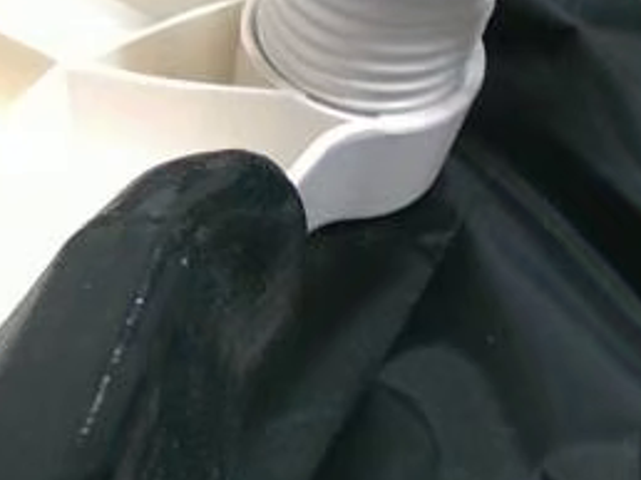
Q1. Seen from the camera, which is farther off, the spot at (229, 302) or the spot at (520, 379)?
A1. spot at (520, 379)

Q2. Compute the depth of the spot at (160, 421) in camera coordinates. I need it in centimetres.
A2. 6.8

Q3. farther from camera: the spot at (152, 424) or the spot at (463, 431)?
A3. spot at (463, 431)

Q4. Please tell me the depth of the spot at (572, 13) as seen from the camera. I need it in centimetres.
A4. 26.8

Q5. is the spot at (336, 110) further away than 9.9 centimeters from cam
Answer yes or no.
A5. yes

